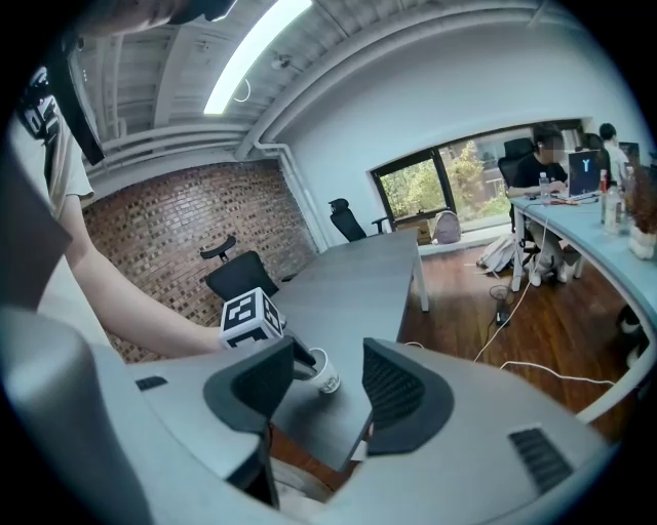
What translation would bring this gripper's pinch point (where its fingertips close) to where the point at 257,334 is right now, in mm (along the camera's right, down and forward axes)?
(-81, 38, 63)

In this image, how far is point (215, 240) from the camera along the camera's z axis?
155.8 cm

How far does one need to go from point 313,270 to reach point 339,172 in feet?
5.507

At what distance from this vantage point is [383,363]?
71 millimetres

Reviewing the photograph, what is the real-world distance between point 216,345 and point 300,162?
8.807 feet

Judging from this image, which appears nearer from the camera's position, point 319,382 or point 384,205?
point 319,382

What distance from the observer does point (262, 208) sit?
2102 millimetres

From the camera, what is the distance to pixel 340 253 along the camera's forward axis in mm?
1151

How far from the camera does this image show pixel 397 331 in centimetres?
35.7

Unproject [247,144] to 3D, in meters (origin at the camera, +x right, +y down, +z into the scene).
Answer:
(-1.088, -1.560, 1.644)

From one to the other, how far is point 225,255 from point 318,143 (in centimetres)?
198.4

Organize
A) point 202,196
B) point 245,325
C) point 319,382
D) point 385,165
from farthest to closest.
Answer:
1. point 385,165
2. point 202,196
3. point 319,382
4. point 245,325

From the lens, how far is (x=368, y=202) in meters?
2.093

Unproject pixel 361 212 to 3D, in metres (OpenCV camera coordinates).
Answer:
(0.478, -0.706, 2.204)

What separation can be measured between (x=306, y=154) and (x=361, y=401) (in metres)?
2.723

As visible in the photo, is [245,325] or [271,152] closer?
[245,325]

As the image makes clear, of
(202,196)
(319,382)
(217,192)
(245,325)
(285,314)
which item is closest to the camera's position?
(245,325)

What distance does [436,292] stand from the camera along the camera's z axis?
51.38 inches

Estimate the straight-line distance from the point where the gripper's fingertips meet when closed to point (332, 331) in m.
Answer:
0.393

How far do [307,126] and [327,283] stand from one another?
2410 millimetres

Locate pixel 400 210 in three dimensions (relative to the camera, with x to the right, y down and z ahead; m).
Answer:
(1.069, -0.747, 2.143)

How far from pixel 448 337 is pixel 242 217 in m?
2.483

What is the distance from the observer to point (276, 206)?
7.564ft

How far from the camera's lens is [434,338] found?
3.044 feet

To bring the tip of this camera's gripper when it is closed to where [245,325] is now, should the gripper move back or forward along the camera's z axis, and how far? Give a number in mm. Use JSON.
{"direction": "forward", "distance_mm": 57}

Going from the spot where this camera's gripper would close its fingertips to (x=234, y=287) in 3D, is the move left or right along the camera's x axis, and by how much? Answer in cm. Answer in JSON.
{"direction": "left", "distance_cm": 77.6}

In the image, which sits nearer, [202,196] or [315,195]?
[202,196]
